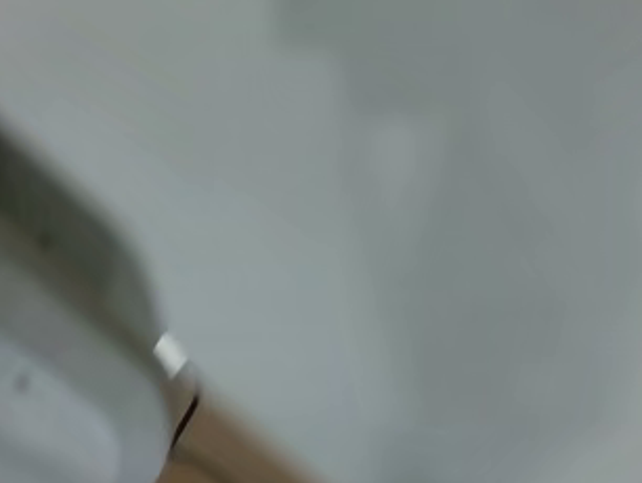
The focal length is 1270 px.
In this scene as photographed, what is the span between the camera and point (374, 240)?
1.327 feet

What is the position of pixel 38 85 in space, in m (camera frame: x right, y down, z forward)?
(-0.086, -0.048, 0.390)

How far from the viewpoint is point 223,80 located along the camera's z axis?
0.387 meters

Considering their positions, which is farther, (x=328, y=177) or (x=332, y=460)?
(x=332, y=460)

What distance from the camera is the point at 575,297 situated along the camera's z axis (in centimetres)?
40.9

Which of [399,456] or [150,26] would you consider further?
[399,456]

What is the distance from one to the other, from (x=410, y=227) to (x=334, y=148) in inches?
1.39

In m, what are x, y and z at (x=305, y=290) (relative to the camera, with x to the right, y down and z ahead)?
(-0.005, 0.016, 0.412)

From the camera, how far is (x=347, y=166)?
1.298ft

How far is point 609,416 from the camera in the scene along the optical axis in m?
0.425

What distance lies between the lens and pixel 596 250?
1.321 feet

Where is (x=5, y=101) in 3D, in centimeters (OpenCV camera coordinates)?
(-9.7, -4.3, 39.2)

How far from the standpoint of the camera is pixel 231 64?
1.262 ft

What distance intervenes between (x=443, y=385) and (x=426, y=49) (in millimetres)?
114

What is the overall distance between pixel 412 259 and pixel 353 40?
7.3 centimetres

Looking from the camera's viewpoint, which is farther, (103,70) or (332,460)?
(332,460)

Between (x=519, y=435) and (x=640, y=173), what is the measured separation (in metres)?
0.099

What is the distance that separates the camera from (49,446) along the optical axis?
38.9 centimetres

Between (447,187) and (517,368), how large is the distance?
0.068 m

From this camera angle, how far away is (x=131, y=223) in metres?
0.405

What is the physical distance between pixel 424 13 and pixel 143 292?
0.418ft
